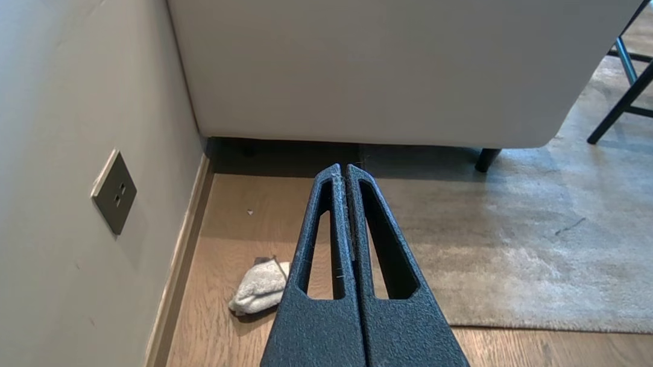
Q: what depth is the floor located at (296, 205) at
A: roughly 0.994m
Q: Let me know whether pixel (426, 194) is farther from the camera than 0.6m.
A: yes
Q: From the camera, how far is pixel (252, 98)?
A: roughly 0.851m
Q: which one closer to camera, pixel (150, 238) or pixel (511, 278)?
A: pixel (150, 238)
